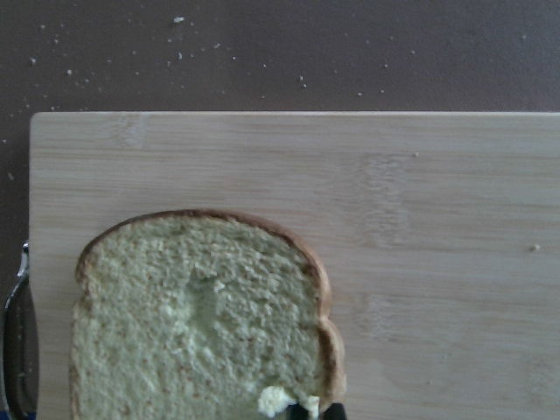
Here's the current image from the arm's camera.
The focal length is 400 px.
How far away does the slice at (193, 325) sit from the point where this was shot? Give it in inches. 5.6
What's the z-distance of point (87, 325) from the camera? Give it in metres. 0.148
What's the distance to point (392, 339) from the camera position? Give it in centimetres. 14.6
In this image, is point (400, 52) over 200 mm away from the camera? no
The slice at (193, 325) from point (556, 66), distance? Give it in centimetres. 17.7
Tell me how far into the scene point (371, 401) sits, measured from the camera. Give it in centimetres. 14.7
